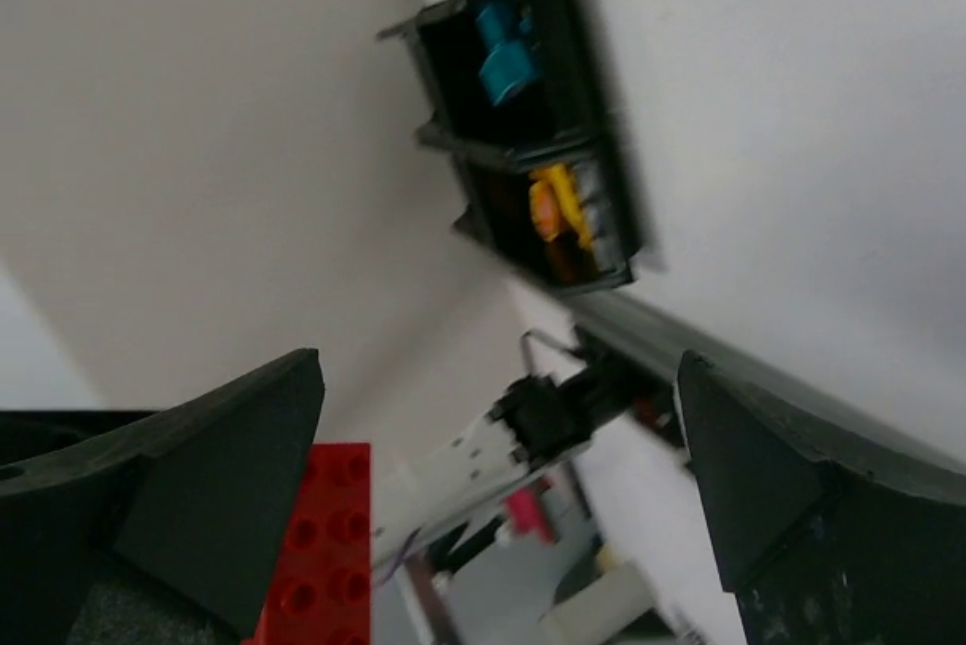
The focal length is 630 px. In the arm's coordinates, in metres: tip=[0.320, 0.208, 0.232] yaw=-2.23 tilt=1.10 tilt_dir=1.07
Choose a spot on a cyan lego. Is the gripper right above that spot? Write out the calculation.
Cyan lego: pixel (506, 62)
Spot straight below the gripper: right of the picture
Offset right in the picture: about -0.320 m
Offset up in the picture: about -0.200 m
Picture right, in the arm's axes = (cos(yaw), sin(yaw)) = (cos(-2.23), sin(-2.23)) = (-0.612, -0.790)
Picture up, in the arm's axes = (-sin(yaw), cos(yaw)) = (0.790, -0.612)
Move = offset right * picture right + offset up * picture up = -0.320 * (-0.612, -0.790) + (-0.200) * (0.790, -0.612) = (0.038, 0.375) m
New position = tip + move = (0.320, 0.208) + (0.038, 0.375) = (0.358, 0.583) m
Distance to move = sqrt(0.038^2 + 0.375^2) = 0.377 m
Lined up (within 0.02 m)? 0.377 >= 0.02, so no
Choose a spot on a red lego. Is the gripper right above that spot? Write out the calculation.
Red lego: pixel (311, 572)
Spot straight below the gripper: right of the picture
Offset right in the picture: about 0.014 m, after correcting for the viewing angle (in raw pixels, the point is left of the landing spot)
Offset up in the picture: about -0.042 m
Picture right, in the arm's axes = (cos(yaw), sin(yaw)) = (cos(-2.23), sin(-2.23)) = (-0.612, -0.790)
Picture up, in the arm's axes = (-sin(yaw), cos(yaw)) = (0.790, -0.612)
Move = offset right * picture right + offset up * picture up = 0.014 * (-0.612, -0.790) + (-0.042) * (0.790, -0.612) = (-0.042, 0.015) m
New position = tip + move = (0.320, 0.208) + (-0.042, 0.015) = (0.278, 0.223) m
Distance to move = sqrt((-0.042)^2 + 0.015^2) = 0.045 m
Lined up (within 0.02 m)? 0.045 >= 0.02, so no
